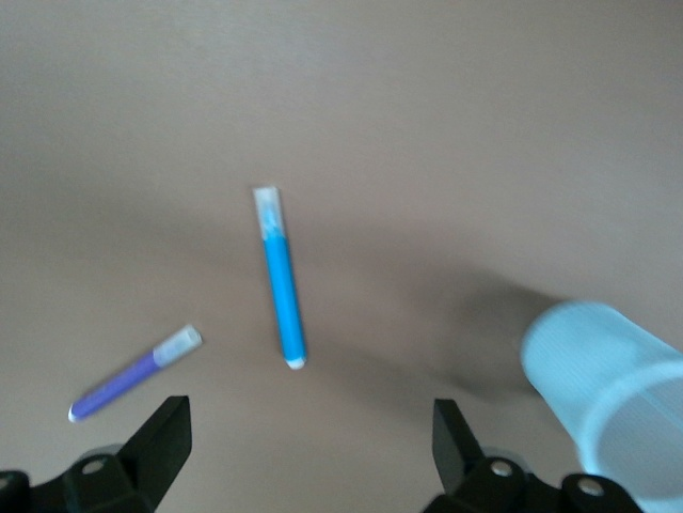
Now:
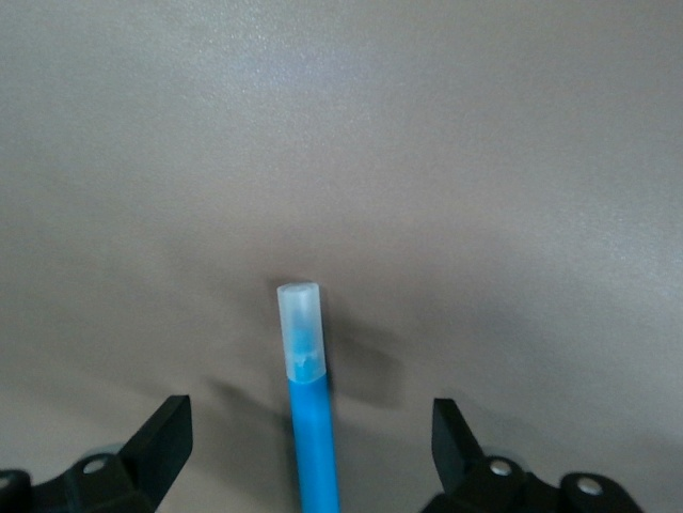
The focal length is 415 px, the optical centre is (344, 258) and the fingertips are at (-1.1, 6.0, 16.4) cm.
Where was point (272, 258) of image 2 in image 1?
[248, 166]
